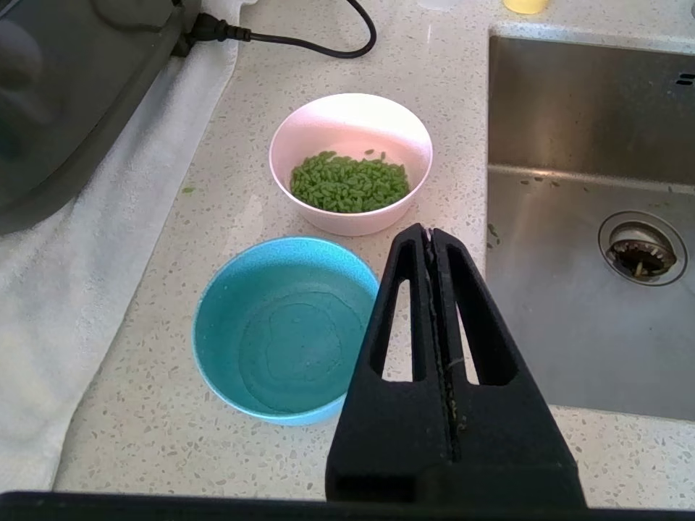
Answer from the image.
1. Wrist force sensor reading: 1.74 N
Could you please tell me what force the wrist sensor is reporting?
1.74 N
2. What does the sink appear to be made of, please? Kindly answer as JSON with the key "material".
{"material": "stainless steel"}
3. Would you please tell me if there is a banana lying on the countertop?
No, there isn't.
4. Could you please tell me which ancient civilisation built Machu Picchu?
The Inca civilisation
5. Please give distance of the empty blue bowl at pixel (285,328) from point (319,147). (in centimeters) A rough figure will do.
16
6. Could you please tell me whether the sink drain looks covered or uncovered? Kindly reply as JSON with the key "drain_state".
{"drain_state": "uncovered"}
